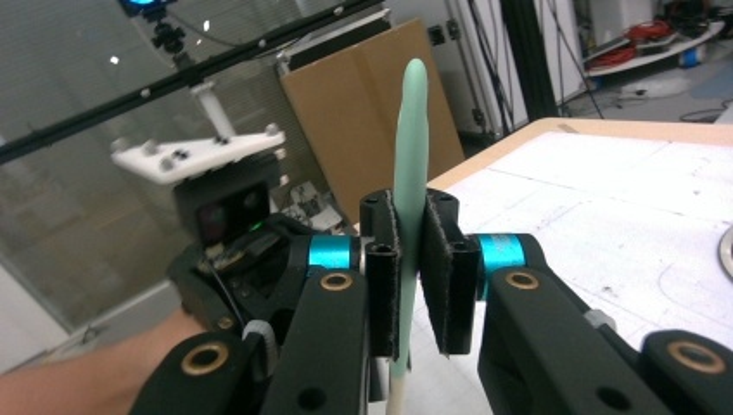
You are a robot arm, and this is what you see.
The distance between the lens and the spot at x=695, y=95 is 1961mm.
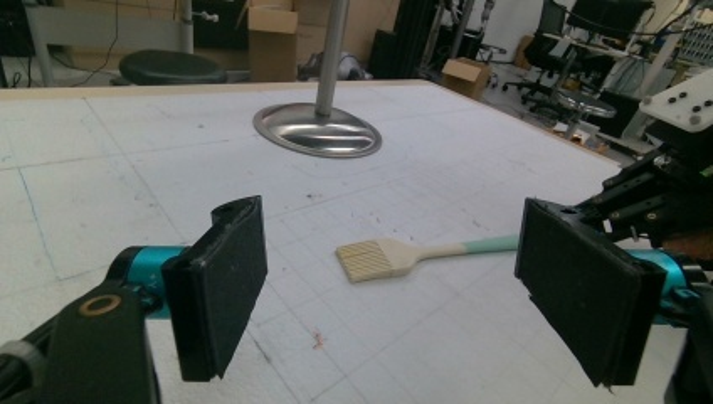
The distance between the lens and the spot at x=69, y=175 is 260mm.
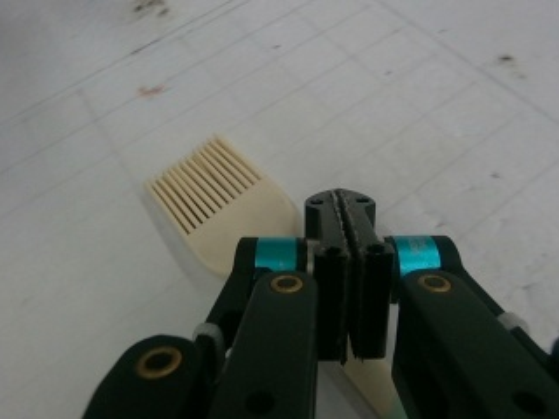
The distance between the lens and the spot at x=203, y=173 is 131mm.
